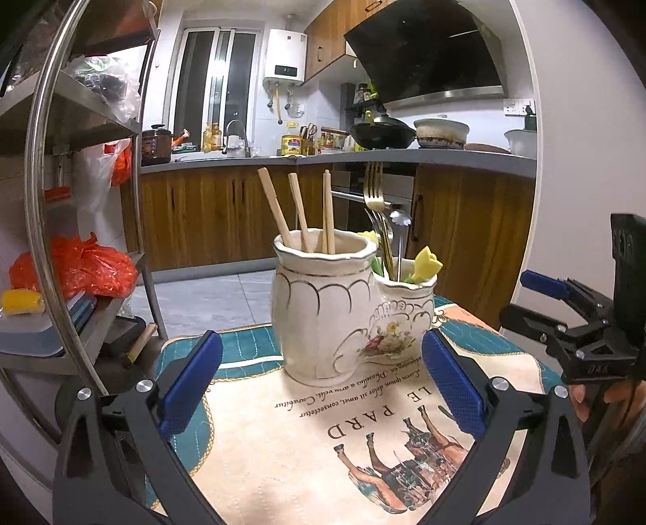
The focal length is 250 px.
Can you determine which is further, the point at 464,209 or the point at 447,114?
the point at 447,114

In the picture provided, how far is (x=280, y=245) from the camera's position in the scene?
0.620ft

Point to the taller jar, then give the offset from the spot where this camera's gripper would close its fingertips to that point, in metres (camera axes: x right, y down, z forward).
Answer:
[323, 307], offset (0.002, -0.005, 0.046)

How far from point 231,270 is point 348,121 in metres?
1.490

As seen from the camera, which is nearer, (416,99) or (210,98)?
(416,99)

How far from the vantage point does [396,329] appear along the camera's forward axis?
219mm

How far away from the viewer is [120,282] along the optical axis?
1.381 ft

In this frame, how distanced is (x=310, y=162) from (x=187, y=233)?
0.887m

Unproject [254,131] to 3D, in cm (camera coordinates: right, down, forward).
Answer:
(-56.0, -113.3, 183.5)

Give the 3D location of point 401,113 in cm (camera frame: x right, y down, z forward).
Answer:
(52.7, -99.2, 134.7)

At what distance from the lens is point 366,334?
0.654ft

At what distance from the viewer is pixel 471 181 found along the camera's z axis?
51.8cm

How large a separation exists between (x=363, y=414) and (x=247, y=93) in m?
2.416

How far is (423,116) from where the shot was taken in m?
1.193

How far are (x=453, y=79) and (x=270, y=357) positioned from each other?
1368 mm

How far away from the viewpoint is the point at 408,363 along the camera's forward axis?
247 mm

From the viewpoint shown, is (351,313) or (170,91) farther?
(170,91)

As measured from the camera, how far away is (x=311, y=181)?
1.400 m
